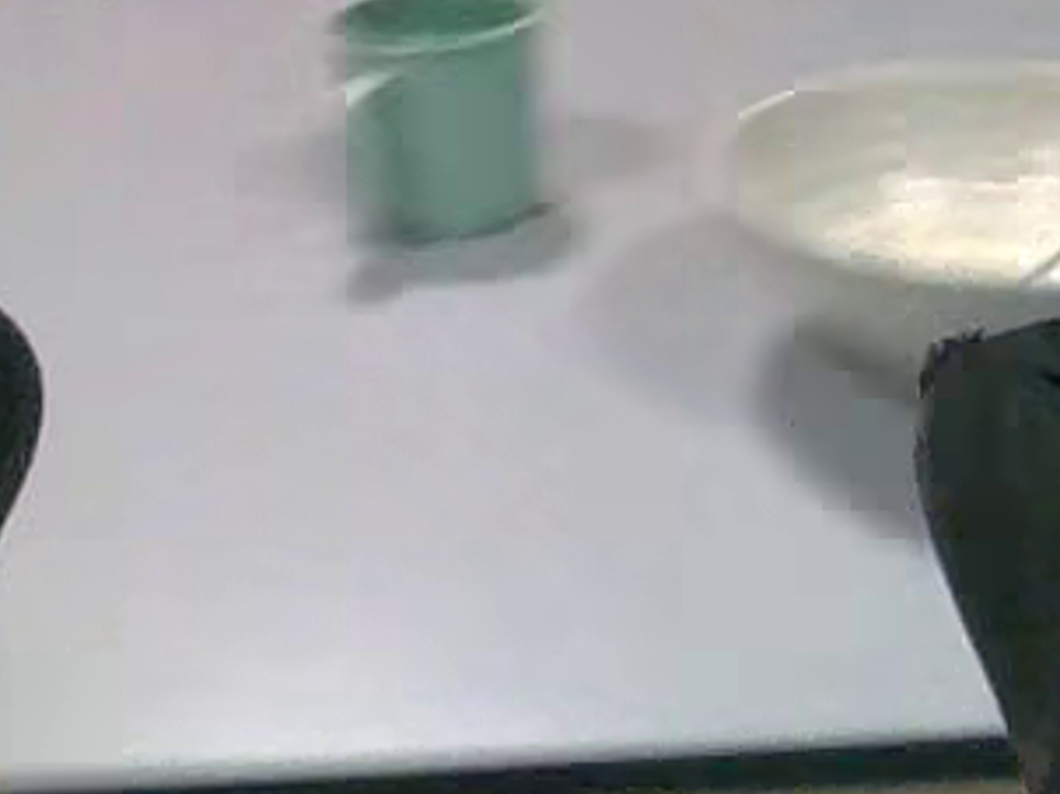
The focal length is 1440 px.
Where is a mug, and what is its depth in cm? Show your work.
Location: (435, 64)
Edges: (349, 115), (534, 111)
Apparent size = √((534 − 349)² + (115 − 111)²) = 185 px
Physical size ≈ 6.3 cm
Depth = focal length × physical size / apparent size = 1440 × 6.3 / 185 = 49.0 cm
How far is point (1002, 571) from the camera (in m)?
0.089
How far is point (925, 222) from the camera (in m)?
0.434
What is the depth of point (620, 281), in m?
0.469
